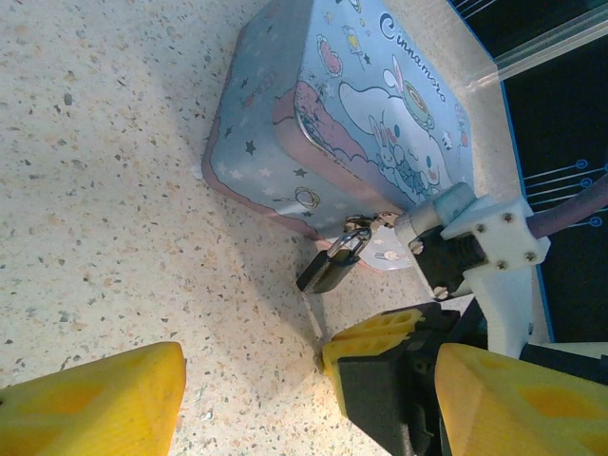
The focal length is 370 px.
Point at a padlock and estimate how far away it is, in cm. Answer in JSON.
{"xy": [330, 266], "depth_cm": 21.1}
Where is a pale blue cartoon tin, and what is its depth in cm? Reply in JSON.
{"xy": [338, 123], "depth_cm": 16.1}
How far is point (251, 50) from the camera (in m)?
0.203
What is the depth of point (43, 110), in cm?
14.7
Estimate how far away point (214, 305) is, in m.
0.184
